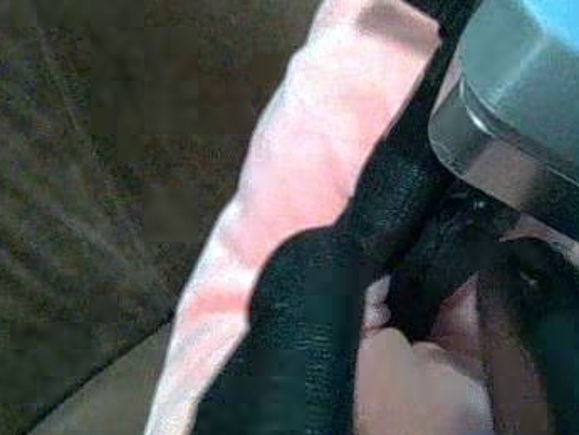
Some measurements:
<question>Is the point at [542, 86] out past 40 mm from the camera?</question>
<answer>yes</answer>
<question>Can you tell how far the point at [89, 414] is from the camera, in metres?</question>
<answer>I'd say 0.575 m.</answer>
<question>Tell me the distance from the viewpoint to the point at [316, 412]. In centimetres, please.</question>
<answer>Close to 6.3 cm.</answer>
